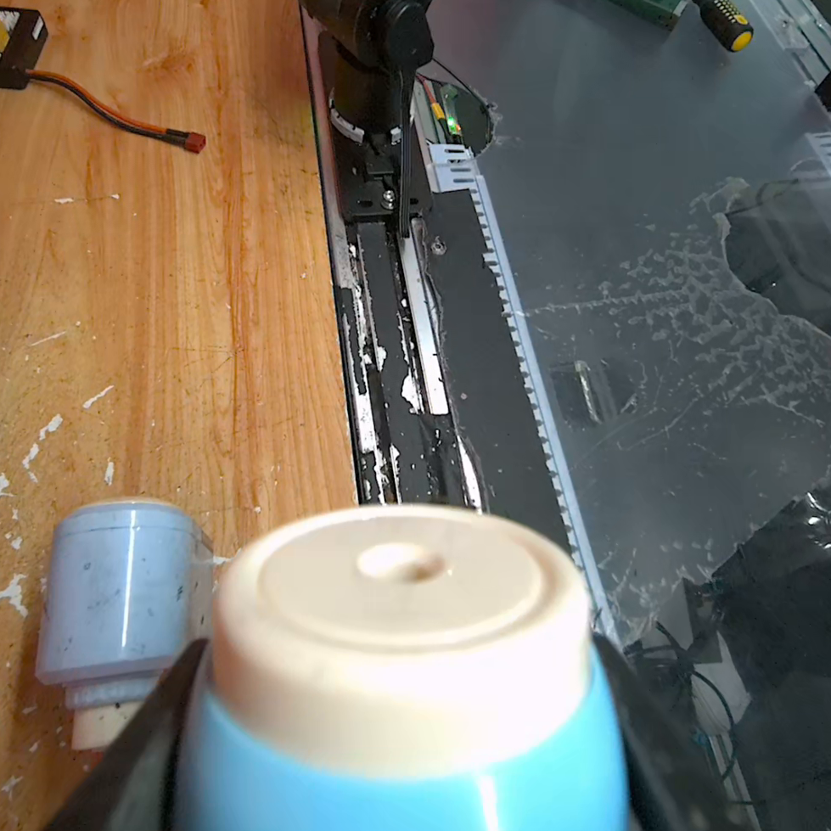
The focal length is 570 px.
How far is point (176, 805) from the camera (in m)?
0.065
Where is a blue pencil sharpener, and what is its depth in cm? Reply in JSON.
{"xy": [404, 699], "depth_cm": 5.6}
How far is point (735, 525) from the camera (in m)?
0.355
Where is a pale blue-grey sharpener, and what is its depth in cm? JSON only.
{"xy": [115, 601], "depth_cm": 21.7}
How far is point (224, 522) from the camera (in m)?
0.318
